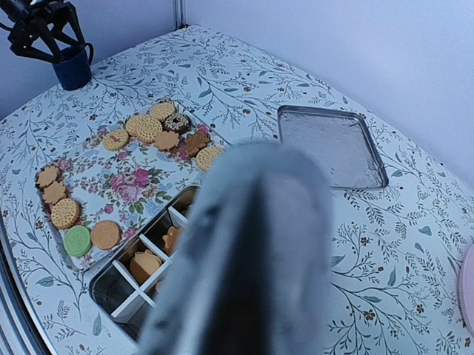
If the goal is to get the brown cookie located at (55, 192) nearer the photo's vertical midline, should I tap its left or right side?
left
Which side edge of the frame is the brown cookie farthest from: left or right?
right
Is the square metal tray located at (335, 137) farther from the right or left edge of the photo?
left
